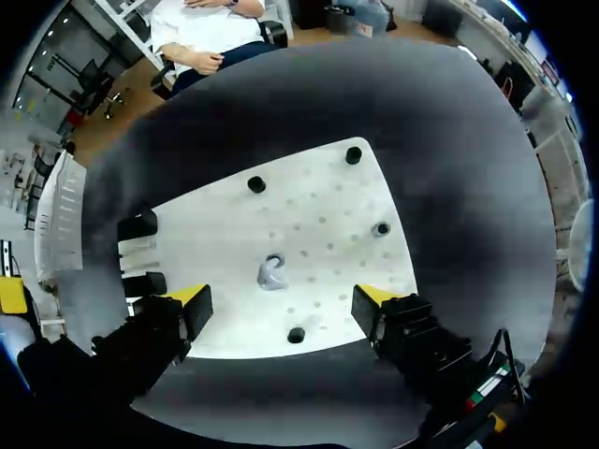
The extra depth of the surface at (203, 153) over the surface at (448, 226) is 5.1 centimeters.
A string stretched from the surface at (208, 149) to the surface at (349, 317) would measure 20.1 centimeters.
The depth gap between the surface at (279, 311) and the farther surface at (272, 66) is 5.4 centimeters.
Out of the surface at (208, 149) and the surface at (349, 317), the one further from the camera is the surface at (208, 149).
The z-distance from the camera to the surface at (163, 263) is 16.3 centimeters.
From the surface at (272, 66) to the surface at (448, 226) it is 26.1 centimeters.
The straight-line distance between the surface at (279, 311) and the surface at (163, 263) is 12.1 centimeters.
